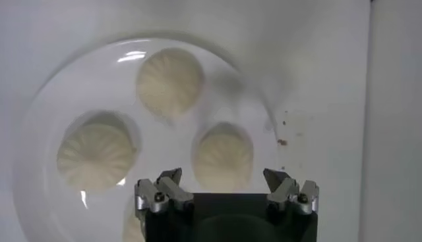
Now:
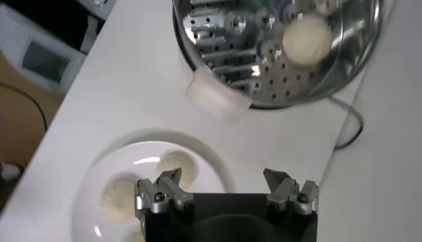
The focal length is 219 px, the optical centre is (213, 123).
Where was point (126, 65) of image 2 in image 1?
out of view
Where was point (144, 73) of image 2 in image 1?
out of view
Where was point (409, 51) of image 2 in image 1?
out of view
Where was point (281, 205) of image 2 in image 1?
on the gripper
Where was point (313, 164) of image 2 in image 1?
[354, 24]
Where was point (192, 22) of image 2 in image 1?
out of view
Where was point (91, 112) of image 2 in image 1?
out of view
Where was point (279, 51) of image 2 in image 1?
out of view
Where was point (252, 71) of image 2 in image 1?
out of view
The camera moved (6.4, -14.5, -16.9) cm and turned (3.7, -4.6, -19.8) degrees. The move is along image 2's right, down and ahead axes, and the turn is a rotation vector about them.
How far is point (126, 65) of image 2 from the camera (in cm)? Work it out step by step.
Same point in image 1: out of view, so can't triangulate
Depth by eye ≈ 46.2 cm
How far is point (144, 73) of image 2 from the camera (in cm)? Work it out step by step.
Same point in image 1: out of view, so can't triangulate
Depth by eye ≈ 46.7 cm
